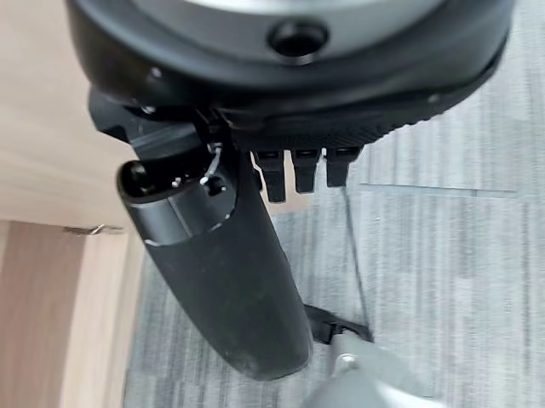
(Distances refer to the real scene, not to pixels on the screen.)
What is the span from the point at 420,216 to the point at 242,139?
57.1 centimetres

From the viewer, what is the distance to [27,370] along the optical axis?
1.659 ft

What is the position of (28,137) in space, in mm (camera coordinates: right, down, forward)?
(-134, -42, 141)

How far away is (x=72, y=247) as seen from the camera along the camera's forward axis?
52.4 centimetres

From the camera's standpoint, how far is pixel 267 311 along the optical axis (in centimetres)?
8.1

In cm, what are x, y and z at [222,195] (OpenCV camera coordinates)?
(-1.2, -0.4, 6.5)

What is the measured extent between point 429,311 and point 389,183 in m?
0.272

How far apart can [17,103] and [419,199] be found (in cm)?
60.4

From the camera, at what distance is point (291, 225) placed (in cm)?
57.0

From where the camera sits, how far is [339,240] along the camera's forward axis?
55.3 centimetres

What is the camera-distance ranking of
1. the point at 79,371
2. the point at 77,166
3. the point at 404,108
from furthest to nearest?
1. the point at 79,371
2. the point at 77,166
3. the point at 404,108

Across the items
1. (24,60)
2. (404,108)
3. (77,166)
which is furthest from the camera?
(77,166)

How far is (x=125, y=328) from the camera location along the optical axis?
1.801 feet

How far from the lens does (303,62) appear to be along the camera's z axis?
1.78 inches

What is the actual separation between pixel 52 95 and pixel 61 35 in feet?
0.136

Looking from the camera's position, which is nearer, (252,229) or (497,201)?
(252,229)

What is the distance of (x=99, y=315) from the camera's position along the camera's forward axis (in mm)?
510

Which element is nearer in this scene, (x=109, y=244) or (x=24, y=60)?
(x=24, y=60)

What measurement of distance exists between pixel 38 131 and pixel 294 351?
0.553ft

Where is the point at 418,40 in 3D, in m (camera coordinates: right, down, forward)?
(0.025, -0.029, 0.044)

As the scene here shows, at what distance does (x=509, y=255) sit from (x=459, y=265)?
9.6cm

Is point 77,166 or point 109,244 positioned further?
point 109,244

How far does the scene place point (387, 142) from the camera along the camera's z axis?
1.860 ft
